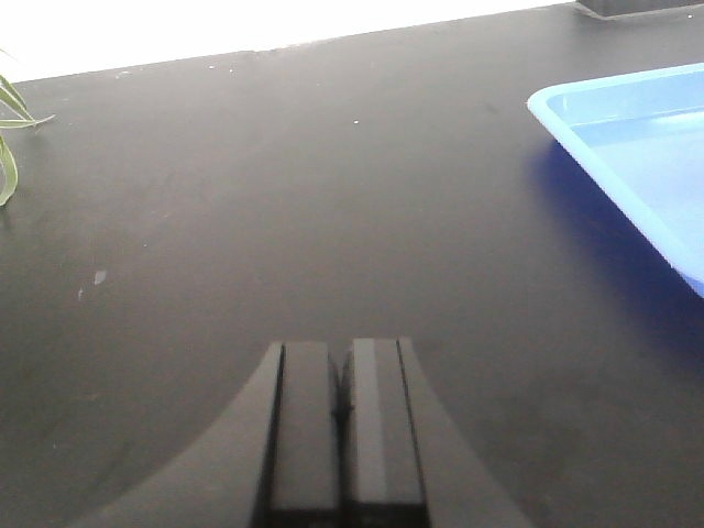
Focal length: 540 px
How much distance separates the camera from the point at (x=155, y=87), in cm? 68.1 cm.
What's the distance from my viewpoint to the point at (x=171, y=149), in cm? 53.2 cm.
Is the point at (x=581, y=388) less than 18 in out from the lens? Yep.
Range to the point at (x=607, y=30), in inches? 25.2 in.
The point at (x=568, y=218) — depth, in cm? 35.4 cm.
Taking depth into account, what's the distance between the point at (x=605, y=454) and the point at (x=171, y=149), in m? 0.448 m.
